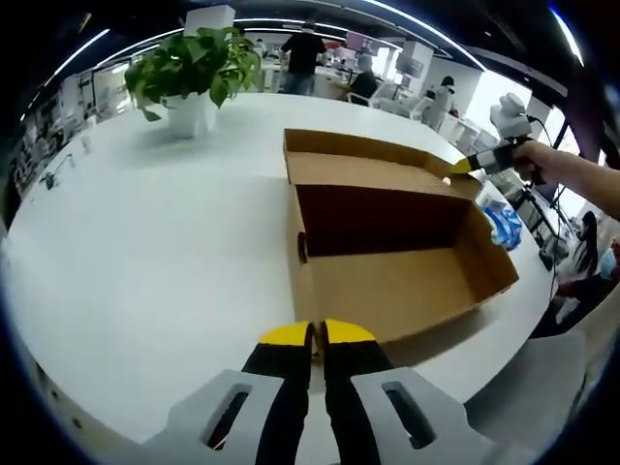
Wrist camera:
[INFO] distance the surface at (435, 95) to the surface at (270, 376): 3710 millimeters.
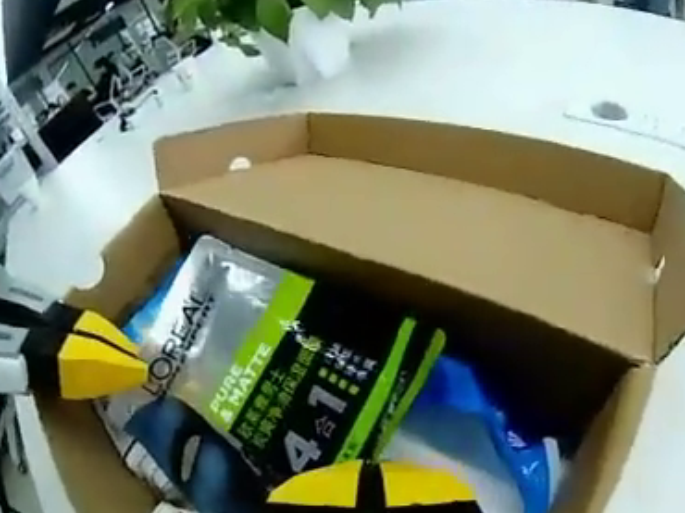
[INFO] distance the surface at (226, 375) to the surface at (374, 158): 211 millimeters.
